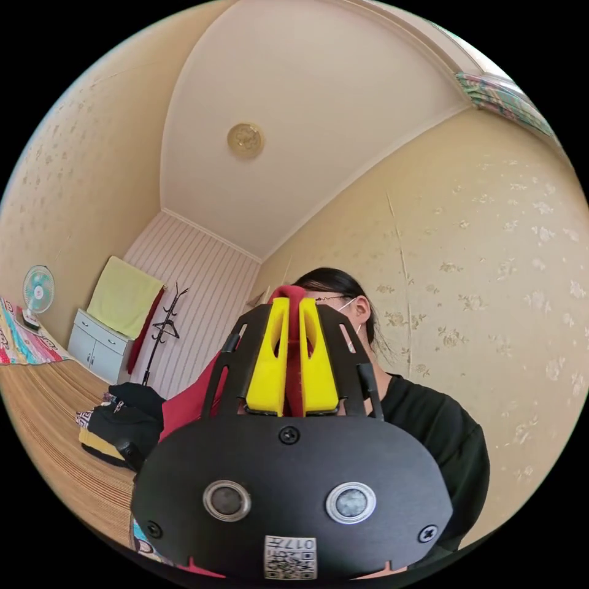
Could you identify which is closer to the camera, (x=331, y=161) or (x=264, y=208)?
(x=331, y=161)

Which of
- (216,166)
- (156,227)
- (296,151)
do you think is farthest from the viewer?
(156,227)

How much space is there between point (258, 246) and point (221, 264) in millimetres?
769

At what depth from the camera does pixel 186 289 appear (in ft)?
8.356

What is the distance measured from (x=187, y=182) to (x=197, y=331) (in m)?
2.437

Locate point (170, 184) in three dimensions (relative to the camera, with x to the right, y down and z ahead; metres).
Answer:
(-2.177, -1.968, 2.075)

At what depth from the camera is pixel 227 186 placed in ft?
7.027

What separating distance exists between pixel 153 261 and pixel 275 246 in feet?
7.201

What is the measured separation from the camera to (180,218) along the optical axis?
2694 mm

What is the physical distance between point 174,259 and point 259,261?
165.6 cm

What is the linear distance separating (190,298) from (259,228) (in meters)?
1.654

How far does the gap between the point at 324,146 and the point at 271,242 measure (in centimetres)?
186.0

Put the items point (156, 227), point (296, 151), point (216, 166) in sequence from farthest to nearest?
point (156, 227) → point (216, 166) → point (296, 151)

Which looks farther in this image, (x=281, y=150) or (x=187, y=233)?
(x=187, y=233)

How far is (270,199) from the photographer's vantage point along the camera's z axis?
2.238 meters

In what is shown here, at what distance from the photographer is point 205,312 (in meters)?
2.669

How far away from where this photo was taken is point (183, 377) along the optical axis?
2182mm

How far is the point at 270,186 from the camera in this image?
2060 mm

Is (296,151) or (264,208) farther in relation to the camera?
(264,208)

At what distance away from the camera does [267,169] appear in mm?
1750

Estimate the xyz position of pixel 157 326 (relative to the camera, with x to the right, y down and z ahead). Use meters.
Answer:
(-2.111, 0.386, 2.104)

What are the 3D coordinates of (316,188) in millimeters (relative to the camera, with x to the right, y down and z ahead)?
(236, -1392, 1883)

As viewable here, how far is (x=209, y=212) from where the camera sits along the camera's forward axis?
101.81 inches
